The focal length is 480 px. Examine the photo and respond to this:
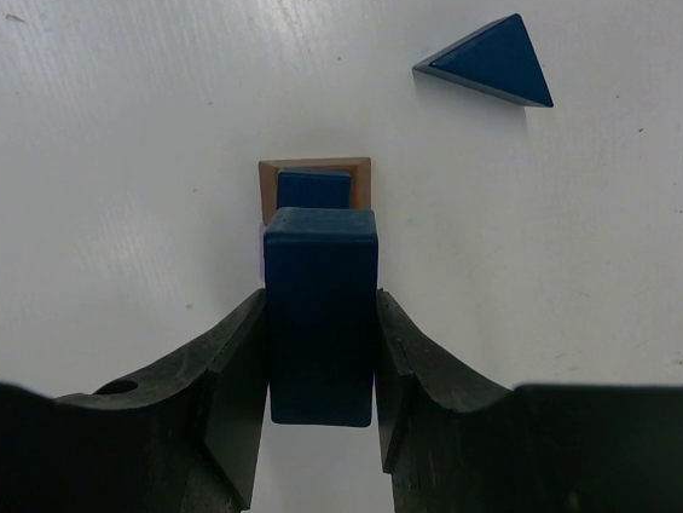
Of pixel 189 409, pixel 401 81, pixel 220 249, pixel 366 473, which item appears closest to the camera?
pixel 189 409

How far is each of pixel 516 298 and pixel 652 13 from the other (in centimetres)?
14.9

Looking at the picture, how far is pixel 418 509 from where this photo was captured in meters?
0.074

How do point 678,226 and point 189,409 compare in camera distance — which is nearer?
point 189,409

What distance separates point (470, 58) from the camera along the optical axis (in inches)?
7.25

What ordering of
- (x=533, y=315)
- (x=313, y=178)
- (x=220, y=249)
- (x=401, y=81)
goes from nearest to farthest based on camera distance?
(x=313, y=178) → (x=401, y=81) → (x=220, y=249) → (x=533, y=315)

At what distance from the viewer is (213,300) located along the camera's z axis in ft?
0.792

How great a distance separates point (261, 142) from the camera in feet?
0.711

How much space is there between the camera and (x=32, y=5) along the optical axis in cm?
19.0

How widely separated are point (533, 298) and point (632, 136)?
9.5 centimetres

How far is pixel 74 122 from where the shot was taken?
20.7cm

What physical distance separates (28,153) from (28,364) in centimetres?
11.1

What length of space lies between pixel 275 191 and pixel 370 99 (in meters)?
0.061

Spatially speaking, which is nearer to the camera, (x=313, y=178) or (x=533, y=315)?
(x=313, y=178)

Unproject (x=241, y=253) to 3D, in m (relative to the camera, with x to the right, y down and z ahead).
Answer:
(-0.049, -0.002, 0.234)

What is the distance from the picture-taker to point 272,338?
5.20 inches

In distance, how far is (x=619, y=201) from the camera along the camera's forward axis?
0.242 metres

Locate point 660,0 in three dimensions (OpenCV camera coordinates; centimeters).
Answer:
(14.5, -11.6, 20.9)

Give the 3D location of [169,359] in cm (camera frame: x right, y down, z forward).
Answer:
(-3.2, 1.9, 9.0)

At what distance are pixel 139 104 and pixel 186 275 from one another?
0.271ft

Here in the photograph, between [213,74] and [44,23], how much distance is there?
0.071 m

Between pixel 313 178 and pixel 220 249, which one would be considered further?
pixel 220 249

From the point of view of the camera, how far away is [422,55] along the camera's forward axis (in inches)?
8.23
